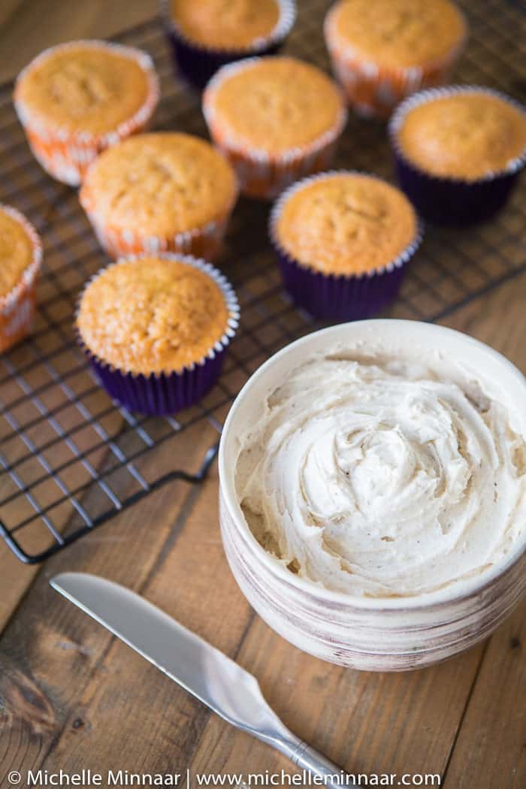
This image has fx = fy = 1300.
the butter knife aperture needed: 1.9 cm.
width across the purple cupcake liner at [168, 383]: 7.1 cm.
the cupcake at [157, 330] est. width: 7.1 cm.
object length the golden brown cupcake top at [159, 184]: 7.3 cm.
